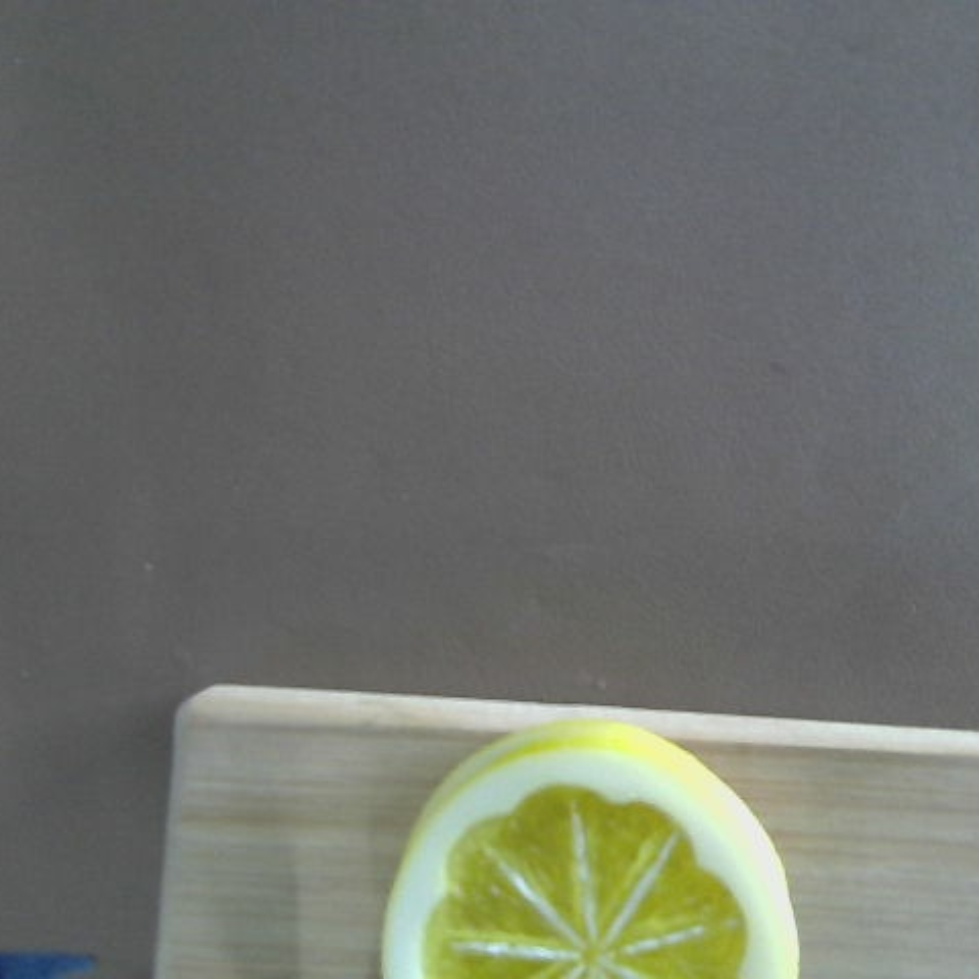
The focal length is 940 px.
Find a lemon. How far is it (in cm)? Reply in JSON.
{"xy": [582, 851], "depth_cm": 13.7}
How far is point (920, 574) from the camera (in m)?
0.17
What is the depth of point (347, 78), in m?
0.18
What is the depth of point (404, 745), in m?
0.16
